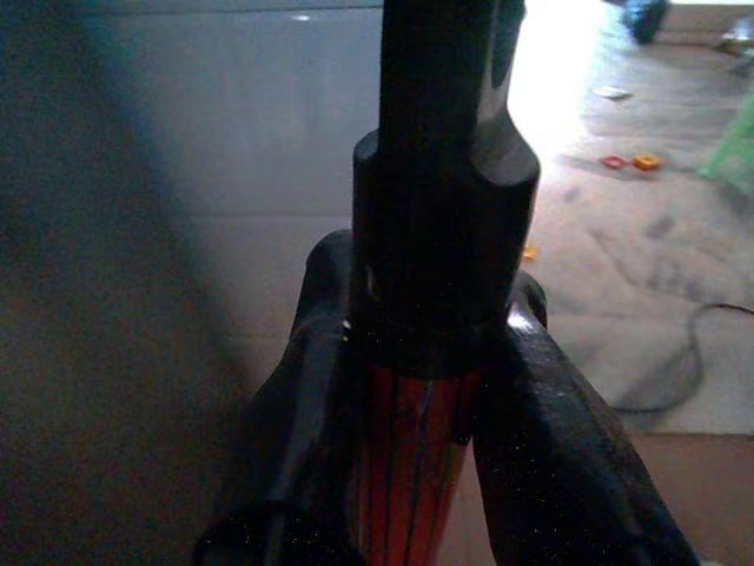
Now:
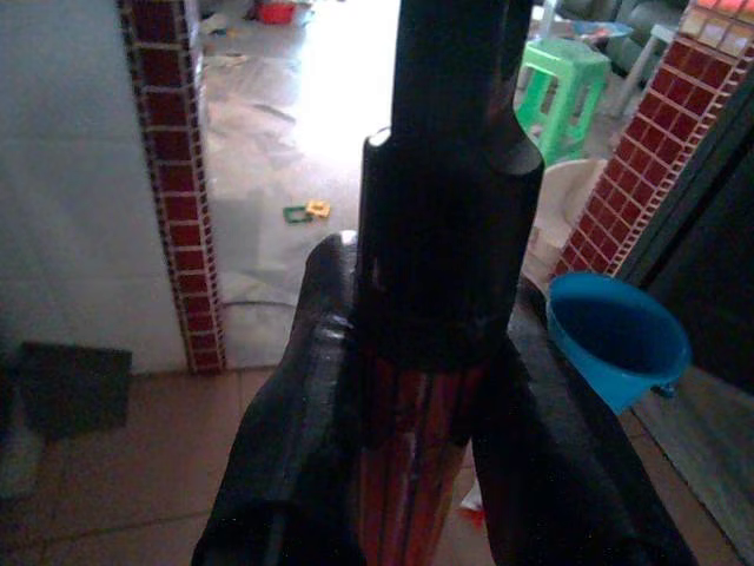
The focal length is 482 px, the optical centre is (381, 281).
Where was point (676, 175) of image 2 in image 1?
out of view
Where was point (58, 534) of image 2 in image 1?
out of view
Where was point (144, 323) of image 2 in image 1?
hidden
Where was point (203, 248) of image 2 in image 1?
hidden
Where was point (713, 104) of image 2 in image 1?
out of view
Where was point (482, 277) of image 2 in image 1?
on the gripper
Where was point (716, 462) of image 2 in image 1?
out of view
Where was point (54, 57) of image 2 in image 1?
[339, 140]
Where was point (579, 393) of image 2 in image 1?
on the gripper
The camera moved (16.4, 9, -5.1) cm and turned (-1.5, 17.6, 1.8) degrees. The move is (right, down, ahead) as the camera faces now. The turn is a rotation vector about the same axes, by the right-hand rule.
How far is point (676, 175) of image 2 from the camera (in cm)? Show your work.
Same point in image 1: out of view, so can't triangulate
Depth by eye ~ 96.6 cm
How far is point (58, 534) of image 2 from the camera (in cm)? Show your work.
Same point in image 1: out of view, so can't triangulate
Depth by eye ~ 75.1 cm
